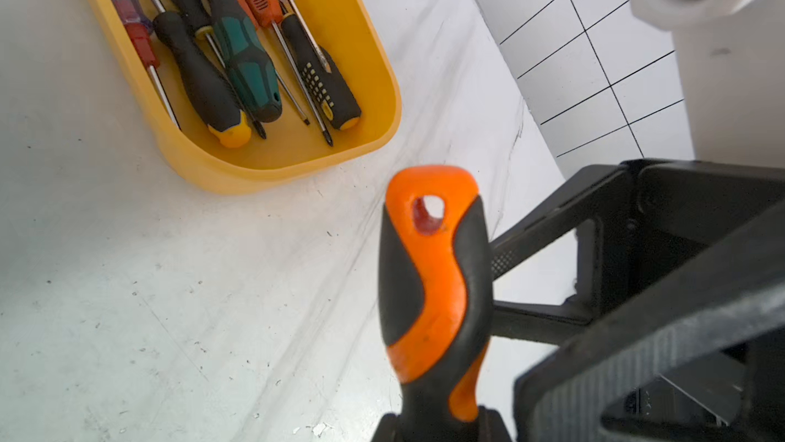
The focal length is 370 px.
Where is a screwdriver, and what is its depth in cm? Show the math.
Pixel: (435, 312)
Edge pixels: (387, 355), (485, 355)
Size in the image = 485 - 387 = 98 px
Physical size ≈ 1.9 cm
Distance = focal length * physical size / size in the image = 370 * 1.9 / 98 = 7.2 cm
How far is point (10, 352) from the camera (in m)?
0.17
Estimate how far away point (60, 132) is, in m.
0.20
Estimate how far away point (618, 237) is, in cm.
12.7
